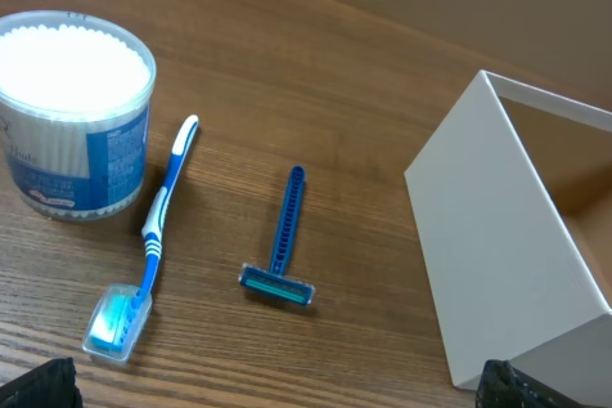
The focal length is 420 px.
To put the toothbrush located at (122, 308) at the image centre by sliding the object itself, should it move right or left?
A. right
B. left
A. right
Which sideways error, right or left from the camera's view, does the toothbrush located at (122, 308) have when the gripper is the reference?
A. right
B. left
B. left
